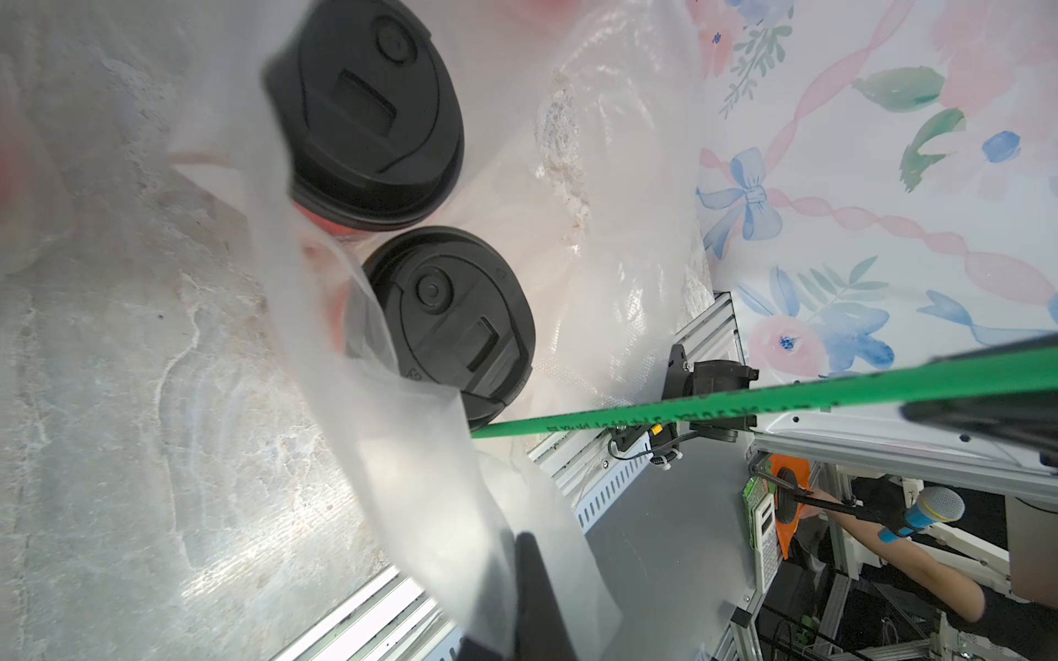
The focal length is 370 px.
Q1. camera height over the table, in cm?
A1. 31.9

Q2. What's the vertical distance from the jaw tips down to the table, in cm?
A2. 24.2

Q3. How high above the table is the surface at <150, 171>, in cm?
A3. 0.0

